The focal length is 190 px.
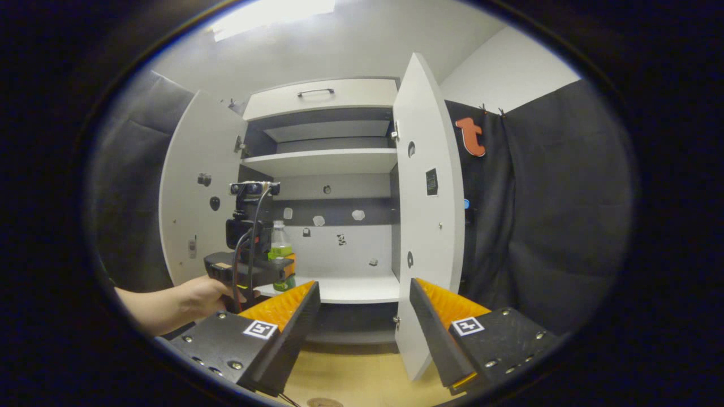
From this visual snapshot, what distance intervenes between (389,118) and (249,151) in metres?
0.473

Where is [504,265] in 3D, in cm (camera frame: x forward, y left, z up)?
(82.3, -88.0, -40.5)

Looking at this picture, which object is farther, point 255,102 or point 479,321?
point 255,102

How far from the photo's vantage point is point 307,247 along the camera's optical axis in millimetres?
695

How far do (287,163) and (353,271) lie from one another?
521mm

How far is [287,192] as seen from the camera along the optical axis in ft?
2.284

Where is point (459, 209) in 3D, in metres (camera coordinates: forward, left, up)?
(0.188, -0.111, -0.002)

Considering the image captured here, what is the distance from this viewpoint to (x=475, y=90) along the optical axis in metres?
1.055

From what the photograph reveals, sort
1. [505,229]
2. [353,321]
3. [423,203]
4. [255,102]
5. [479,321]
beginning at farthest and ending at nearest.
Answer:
[505,229], [353,321], [255,102], [423,203], [479,321]

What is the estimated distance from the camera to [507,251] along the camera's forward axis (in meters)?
0.819

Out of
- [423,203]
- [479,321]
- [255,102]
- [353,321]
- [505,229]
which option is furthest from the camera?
[505,229]

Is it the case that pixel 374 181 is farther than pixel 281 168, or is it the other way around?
pixel 374 181

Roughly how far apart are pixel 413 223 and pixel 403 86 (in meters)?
0.359

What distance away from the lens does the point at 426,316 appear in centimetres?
9.5

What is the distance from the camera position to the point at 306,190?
0.698 meters

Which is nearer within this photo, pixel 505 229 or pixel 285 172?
pixel 285 172

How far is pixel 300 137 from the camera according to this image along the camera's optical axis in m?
0.663

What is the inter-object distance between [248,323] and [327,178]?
0.674m

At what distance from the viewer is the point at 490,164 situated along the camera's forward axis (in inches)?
32.46

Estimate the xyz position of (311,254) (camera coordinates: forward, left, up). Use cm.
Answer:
(69.4, 20.4, -21.3)

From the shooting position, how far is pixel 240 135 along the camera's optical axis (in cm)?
40.2

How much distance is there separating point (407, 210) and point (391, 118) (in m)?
0.368

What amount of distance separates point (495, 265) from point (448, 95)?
1.948 metres
